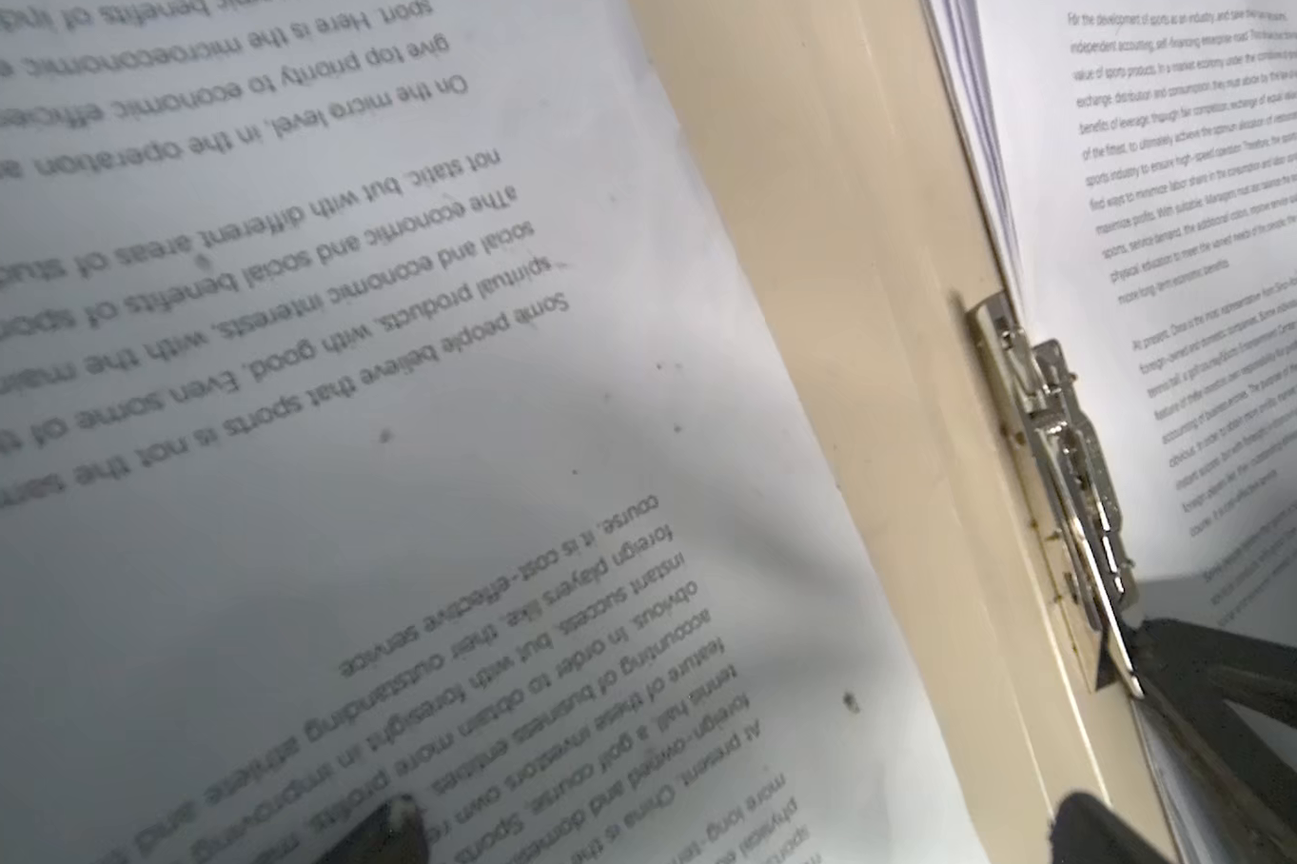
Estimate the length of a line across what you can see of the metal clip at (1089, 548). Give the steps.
Actual span ≈ 10.1 cm
Opposite edges: (1006, 296), (1138, 696)
Span in pixels = √((1138 - 1006)² + (696 - 296)²) = 421 px
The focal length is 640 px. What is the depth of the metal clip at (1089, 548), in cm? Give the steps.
Distance from the camera = focal length × actual span / span in pixels = 640 × 10.1 / 421 = 15.4 cm
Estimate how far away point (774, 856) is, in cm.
12.0
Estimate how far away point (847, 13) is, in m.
0.15
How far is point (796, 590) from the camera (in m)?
0.13
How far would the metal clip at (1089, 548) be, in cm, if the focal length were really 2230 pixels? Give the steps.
Distance from the camera = focal length × actual span / span in pixels = 2230 × 10.1 / 421 = 53.5 cm
